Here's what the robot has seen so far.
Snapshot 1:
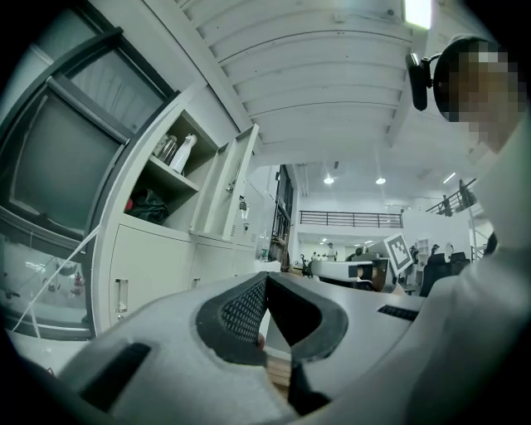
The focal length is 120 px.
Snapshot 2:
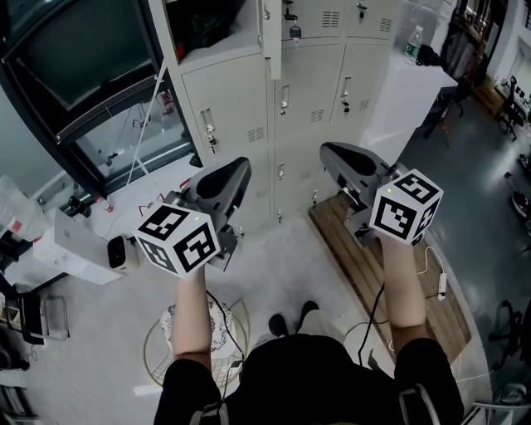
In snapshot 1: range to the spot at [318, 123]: 1.297 metres
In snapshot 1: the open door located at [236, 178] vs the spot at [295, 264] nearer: the open door located at [236, 178]
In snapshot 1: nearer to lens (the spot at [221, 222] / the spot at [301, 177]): the spot at [221, 222]
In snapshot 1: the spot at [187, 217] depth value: 0.486 metres
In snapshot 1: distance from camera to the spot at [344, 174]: 4.650 metres
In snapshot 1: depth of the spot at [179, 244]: 0.394 metres
